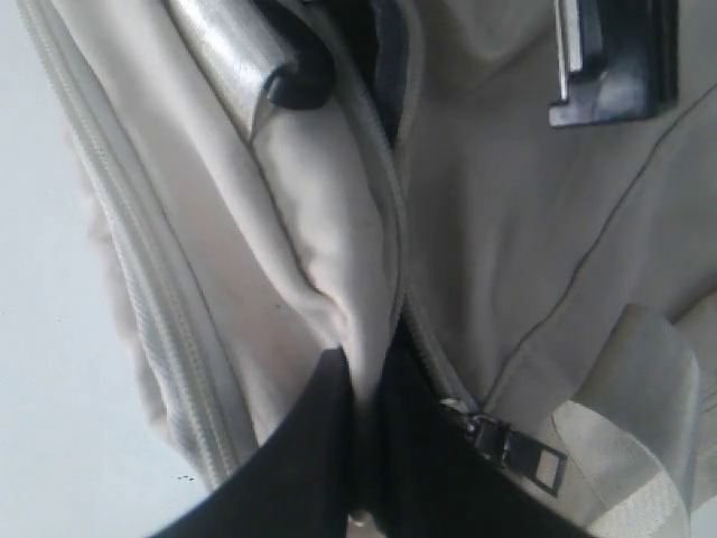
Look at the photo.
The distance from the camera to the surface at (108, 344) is 345 millimetres.
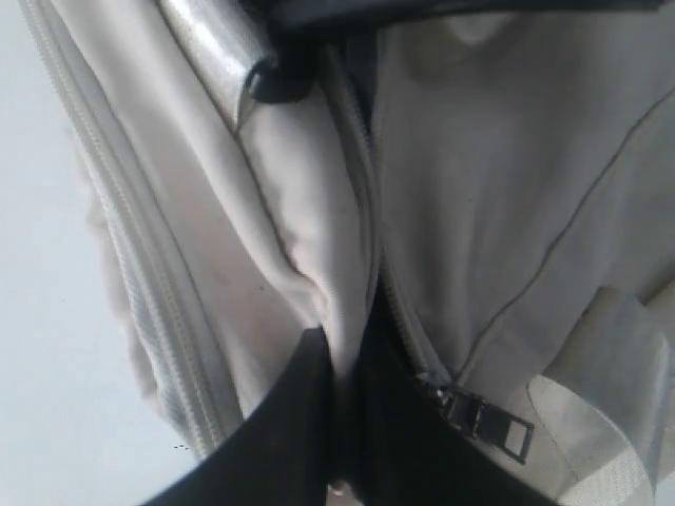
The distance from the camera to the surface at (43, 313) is 356 millimetres.
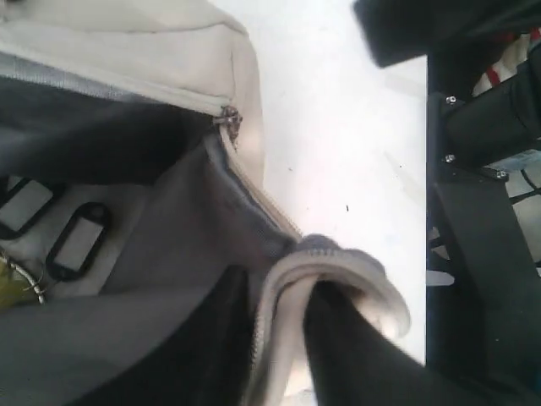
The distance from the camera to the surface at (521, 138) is 339 millimetres.
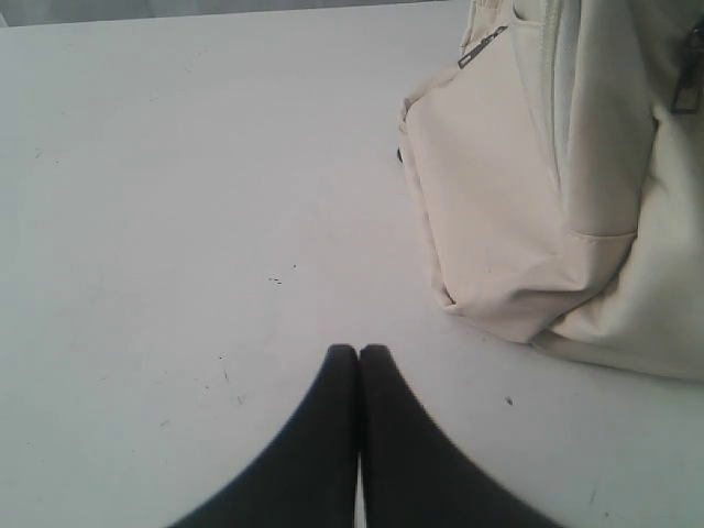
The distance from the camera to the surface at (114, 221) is 371 millimetres.
